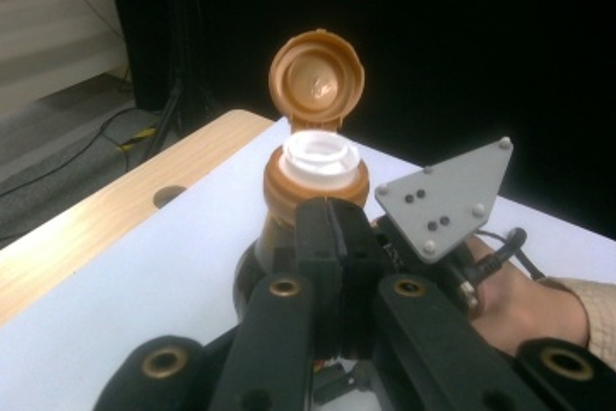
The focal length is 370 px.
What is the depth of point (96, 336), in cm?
31.7
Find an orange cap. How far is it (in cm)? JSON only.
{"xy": [315, 72], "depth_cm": 16.1}
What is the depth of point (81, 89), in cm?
189.0
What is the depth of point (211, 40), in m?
1.240
